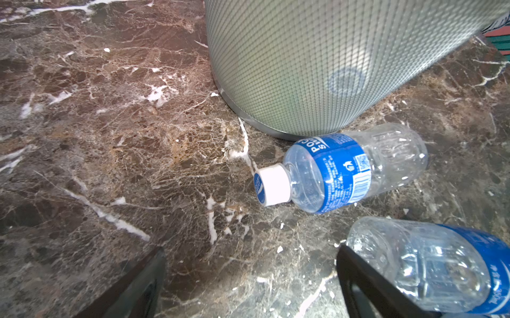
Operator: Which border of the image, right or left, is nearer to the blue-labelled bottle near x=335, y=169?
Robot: Right.
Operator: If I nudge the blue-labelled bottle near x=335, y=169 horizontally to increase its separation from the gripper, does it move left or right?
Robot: Right.
